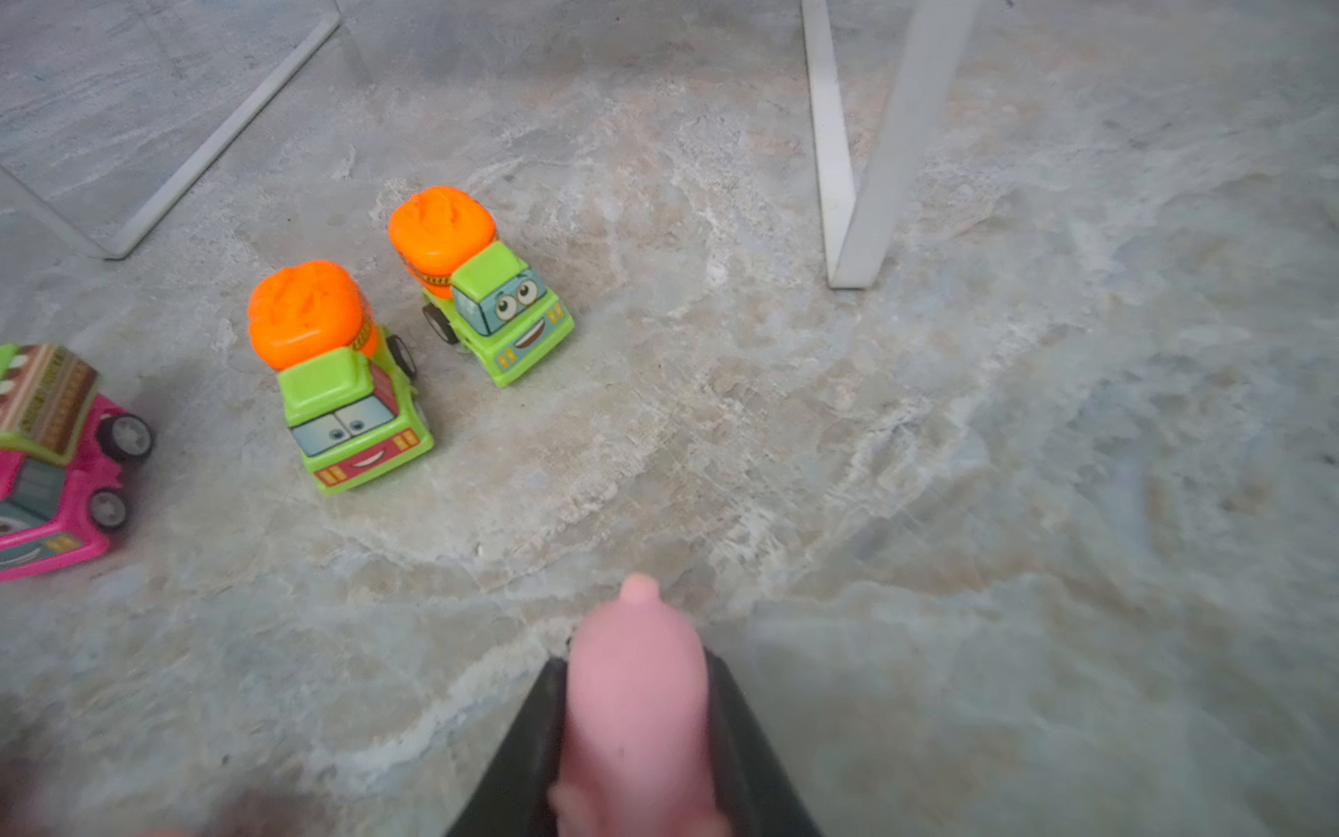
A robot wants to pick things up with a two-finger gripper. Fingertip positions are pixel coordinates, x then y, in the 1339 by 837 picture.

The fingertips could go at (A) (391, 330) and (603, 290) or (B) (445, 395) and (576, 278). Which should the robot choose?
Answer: B

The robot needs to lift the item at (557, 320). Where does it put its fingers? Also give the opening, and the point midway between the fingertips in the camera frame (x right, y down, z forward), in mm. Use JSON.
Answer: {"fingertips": [[434, 365], [535, 263]], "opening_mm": 45, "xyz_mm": [-45, -30, 146]}

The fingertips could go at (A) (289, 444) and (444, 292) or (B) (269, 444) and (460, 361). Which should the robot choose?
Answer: B

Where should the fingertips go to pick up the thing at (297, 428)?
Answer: [[279, 435], [449, 359]]

